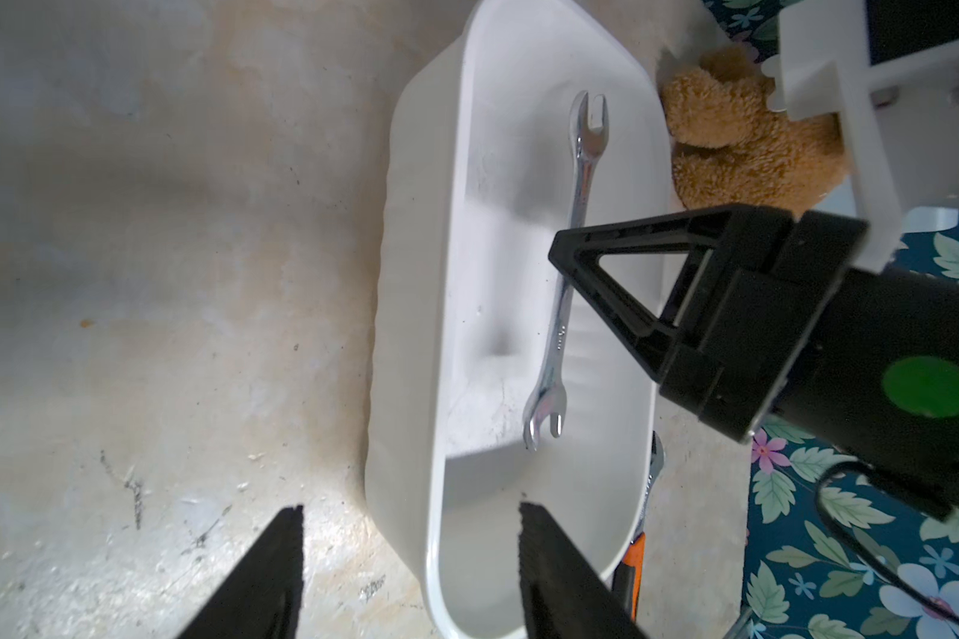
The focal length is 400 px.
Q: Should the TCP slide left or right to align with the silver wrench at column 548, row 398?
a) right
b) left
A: a)
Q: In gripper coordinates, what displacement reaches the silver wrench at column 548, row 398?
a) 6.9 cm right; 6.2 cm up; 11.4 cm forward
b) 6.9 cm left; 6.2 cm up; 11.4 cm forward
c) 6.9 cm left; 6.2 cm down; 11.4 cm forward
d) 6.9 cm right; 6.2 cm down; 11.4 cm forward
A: d)
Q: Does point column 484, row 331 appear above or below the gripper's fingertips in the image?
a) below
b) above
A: b)
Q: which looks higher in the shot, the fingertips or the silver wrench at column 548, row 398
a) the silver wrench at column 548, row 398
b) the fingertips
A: a)
